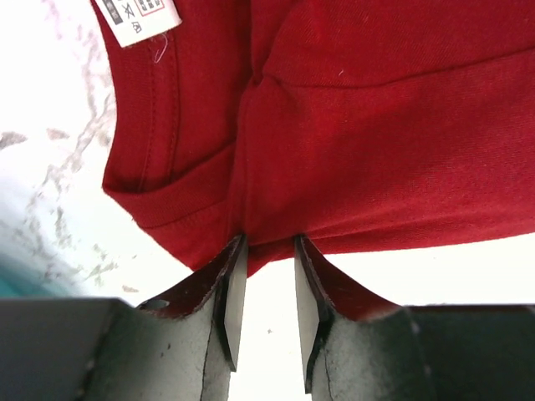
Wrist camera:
Gripper aimed at the red cloth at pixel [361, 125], within 0.041 meters? True or false?

False

How far ahead along the tool axis is the red cloth from the TCP? A rough figure will do. Reply in plain English.

Close to 0.02 meters.

